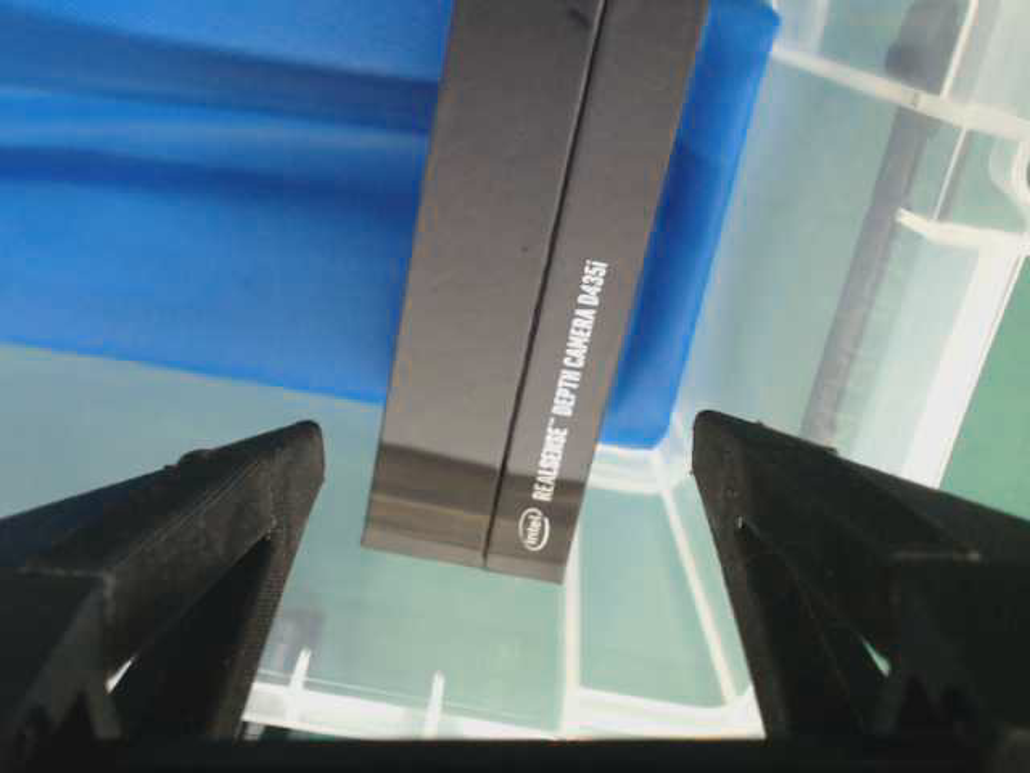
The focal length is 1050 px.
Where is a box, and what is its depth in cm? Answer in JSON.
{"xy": [525, 274], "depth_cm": 23.5}
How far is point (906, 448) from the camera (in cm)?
20.0
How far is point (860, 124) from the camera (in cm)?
24.2
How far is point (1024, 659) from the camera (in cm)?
7.8
